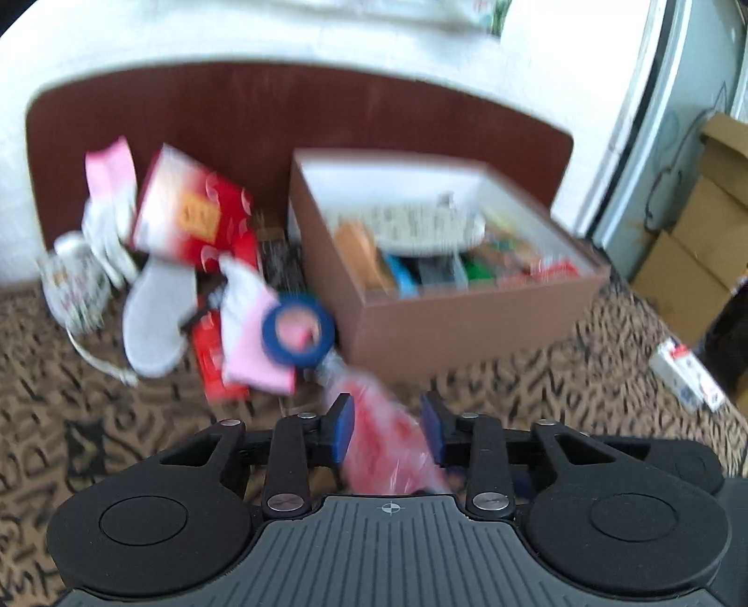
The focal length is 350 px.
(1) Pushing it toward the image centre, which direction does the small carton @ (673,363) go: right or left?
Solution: left
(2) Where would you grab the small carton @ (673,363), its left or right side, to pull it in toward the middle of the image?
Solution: left
